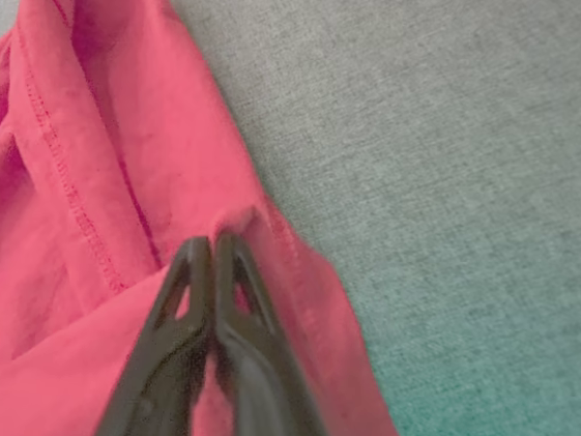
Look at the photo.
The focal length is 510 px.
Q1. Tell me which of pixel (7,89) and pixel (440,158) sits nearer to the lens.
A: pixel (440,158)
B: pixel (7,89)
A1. A

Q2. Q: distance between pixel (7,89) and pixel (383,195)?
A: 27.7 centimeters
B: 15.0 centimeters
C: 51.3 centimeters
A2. B

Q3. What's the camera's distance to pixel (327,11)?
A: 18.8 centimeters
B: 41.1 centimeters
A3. A

